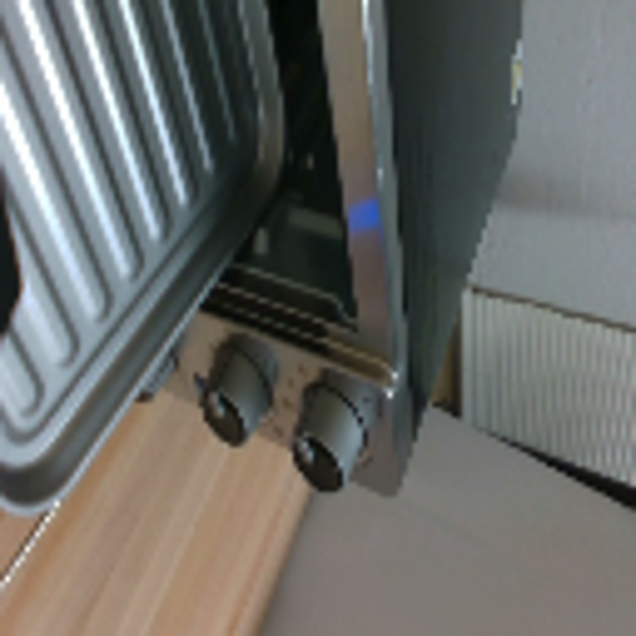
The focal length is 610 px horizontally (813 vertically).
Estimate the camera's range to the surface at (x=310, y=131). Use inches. 14.9 in
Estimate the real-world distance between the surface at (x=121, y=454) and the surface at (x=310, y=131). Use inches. 8.6 in
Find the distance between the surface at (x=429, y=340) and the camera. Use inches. 12.9 in
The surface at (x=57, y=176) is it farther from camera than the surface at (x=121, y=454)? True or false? False
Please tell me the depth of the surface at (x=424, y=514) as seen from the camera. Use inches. 27.9 in
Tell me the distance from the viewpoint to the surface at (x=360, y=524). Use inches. 27.9 in
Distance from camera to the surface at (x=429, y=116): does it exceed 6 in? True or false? True
